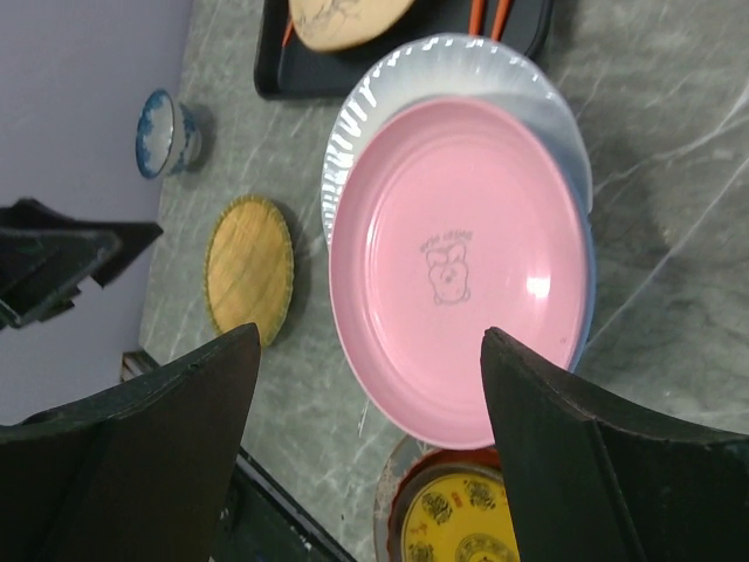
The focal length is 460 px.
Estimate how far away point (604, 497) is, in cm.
6.3
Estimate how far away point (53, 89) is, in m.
0.613
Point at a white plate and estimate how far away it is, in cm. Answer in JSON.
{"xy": [451, 63], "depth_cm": 26.8}
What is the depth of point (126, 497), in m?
0.074
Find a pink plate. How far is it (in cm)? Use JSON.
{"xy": [459, 234], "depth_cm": 27.5}
